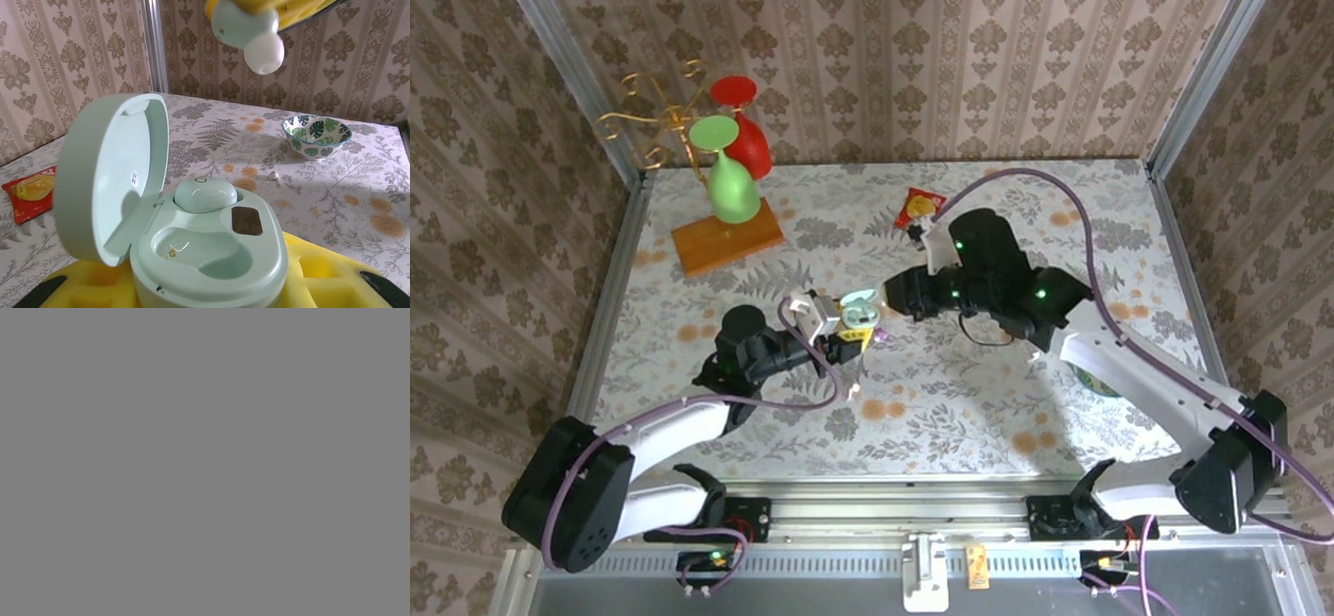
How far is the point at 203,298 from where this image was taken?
47 mm

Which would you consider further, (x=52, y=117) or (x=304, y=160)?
(x=52, y=117)

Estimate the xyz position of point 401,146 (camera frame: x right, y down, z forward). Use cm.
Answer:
(39.4, -1.6, 50.1)

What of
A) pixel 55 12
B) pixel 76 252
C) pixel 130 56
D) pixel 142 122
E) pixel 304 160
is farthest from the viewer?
pixel 130 56

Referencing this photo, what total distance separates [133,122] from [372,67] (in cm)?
68.4

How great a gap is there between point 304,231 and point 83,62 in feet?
2.02

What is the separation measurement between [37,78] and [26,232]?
0.35 meters

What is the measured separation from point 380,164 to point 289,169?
0.17 meters

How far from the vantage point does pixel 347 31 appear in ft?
1.88

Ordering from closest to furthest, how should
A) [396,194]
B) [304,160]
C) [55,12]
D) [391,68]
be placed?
[396,194] → [304,160] → [55,12] → [391,68]

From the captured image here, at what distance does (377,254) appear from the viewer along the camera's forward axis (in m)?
0.30

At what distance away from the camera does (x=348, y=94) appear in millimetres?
635

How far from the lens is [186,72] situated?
82.1cm

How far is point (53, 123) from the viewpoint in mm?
576

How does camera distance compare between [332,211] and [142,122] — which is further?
[332,211]

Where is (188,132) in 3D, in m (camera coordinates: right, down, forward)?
(-0.045, -0.051, 0.583)

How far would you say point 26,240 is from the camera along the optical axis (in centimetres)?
33.0

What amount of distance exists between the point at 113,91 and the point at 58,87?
0.17 meters

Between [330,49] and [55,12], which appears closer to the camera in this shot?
[55,12]

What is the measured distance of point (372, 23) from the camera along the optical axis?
546 mm

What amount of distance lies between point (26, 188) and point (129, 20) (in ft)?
1.79

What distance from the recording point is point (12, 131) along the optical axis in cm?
50.3

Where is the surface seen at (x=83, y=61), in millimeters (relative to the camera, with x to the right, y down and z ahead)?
(-306, -230, 616)
